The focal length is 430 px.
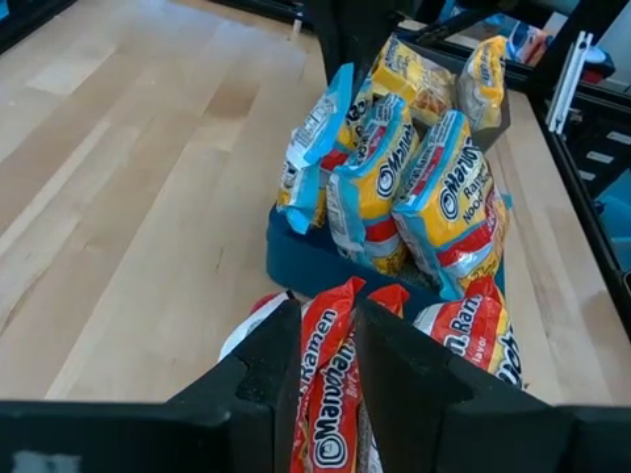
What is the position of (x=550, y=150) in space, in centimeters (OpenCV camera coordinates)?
(34.6, -12.8, 65.3)

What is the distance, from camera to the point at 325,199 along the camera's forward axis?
0.29 metres

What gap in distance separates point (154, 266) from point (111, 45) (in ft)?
1.17

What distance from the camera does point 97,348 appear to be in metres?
0.28

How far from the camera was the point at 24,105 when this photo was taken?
41.6cm

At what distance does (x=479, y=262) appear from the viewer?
272mm

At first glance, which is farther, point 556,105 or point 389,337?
point 556,105

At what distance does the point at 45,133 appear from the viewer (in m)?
0.40

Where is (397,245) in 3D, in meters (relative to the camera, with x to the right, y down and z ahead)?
(0.054, 0.006, 0.288)

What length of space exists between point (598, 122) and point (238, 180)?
676 millimetres

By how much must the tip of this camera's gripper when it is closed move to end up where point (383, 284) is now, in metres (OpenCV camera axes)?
(0.044, 0.013, 0.189)

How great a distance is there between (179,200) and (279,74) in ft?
0.93

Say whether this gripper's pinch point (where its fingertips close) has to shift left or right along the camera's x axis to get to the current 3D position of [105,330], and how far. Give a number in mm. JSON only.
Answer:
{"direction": "left", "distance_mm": 152}

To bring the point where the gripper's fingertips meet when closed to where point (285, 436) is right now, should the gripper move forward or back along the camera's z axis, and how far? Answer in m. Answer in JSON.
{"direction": "back", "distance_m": 0.040}

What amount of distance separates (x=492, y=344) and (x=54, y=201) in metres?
0.35

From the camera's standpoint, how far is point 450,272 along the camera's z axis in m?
0.27

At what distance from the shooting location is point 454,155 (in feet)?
0.89

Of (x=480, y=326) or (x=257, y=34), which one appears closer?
(x=480, y=326)

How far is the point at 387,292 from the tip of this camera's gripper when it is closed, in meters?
0.15

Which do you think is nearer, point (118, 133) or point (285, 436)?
point (285, 436)

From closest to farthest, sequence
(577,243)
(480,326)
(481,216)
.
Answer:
1. (480,326)
2. (481,216)
3. (577,243)

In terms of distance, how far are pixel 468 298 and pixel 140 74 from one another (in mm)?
467

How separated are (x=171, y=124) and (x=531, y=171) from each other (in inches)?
18.37

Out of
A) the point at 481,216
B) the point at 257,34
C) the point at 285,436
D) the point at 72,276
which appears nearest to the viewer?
the point at 285,436

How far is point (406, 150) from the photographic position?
0.28 meters

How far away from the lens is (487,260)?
277 mm

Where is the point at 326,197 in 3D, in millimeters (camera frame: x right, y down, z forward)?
(7, -25, 280)
